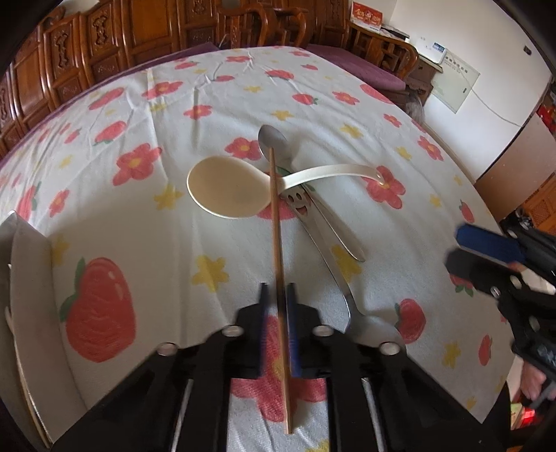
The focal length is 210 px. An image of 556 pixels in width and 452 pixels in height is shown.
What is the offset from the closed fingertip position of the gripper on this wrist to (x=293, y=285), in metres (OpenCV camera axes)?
(0.009, -0.008, -0.014)

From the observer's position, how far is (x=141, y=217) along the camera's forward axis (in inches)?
5.57

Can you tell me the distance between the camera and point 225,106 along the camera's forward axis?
0.22m

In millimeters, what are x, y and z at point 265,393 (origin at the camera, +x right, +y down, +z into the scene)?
(-7, 92, 101)

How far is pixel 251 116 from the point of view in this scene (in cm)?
21.2

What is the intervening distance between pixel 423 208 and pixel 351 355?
187 mm

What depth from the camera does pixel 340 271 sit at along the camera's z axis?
0.14 m

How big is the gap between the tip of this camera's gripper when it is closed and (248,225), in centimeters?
5.1

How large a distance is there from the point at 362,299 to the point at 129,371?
16.6cm

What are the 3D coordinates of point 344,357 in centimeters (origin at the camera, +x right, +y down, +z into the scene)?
(2.3, 4.2, 6.3)

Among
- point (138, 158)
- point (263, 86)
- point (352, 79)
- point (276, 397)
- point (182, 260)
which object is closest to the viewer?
point (276, 397)

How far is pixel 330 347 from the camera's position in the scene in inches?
2.71

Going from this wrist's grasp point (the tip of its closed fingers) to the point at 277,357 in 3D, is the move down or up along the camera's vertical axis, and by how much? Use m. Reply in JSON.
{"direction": "down", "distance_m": 0.037}

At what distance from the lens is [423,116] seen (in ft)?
3.81

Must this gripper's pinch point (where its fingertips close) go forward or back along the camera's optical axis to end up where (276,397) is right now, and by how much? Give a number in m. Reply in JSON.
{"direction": "back", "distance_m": 0.030}

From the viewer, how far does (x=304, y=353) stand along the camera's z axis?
0.07 metres

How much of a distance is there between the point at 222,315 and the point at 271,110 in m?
0.22

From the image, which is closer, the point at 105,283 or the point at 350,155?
the point at 105,283

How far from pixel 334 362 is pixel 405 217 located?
0.16m

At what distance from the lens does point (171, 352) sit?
63 millimetres

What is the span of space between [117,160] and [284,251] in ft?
0.64

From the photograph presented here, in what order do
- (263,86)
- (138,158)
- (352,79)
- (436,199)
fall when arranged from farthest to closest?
(352,79) > (263,86) > (436,199) > (138,158)

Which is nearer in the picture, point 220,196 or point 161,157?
point 220,196

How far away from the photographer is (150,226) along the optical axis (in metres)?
0.14

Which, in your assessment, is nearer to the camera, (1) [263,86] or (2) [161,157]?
(2) [161,157]

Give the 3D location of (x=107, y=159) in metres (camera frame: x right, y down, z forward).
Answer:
(-0.183, -0.084, 0.165)

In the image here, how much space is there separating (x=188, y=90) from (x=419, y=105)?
163.0 cm
